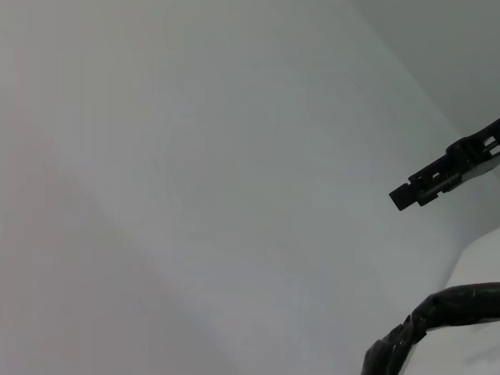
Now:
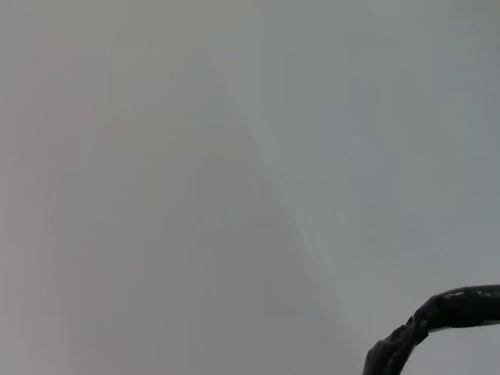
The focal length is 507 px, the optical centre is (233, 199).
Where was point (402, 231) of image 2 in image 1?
[220, 184]
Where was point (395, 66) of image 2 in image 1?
[168, 15]
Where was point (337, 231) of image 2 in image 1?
[152, 204]
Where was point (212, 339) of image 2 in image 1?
[29, 370]
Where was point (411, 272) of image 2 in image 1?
[238, 223]
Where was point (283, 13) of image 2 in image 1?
out of view
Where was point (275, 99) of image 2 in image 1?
[39, 75]
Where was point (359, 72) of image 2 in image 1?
[131, 27]
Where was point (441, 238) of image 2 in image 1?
[259, 180]
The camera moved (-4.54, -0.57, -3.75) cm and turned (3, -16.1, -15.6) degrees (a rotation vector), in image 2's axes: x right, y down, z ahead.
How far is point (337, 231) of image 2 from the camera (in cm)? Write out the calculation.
Same point in image 1: (152, 204)
Lens distortion: small
With the camera's turn undone = (152, 204) rotated by (-3, 16.1, 15.6) degrees = (292, 228)
Disparity in x = 292 - 337 = -45 px
Pixels from centre = 292 - 233 = 59 px
Depth = (focal length * move right - pixels from centre * move ahead) / disparity = (507 * (-4.54) - 59 * (-3.75)) / (-45) = (-2301.78 - (-221.25)) / (-45) = -2080.53 / (-45) = 46.2 cm
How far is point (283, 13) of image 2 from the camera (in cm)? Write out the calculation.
Same point in image 1: out of view, so can't triangulate
Depth by eye ~ 49.0 cm
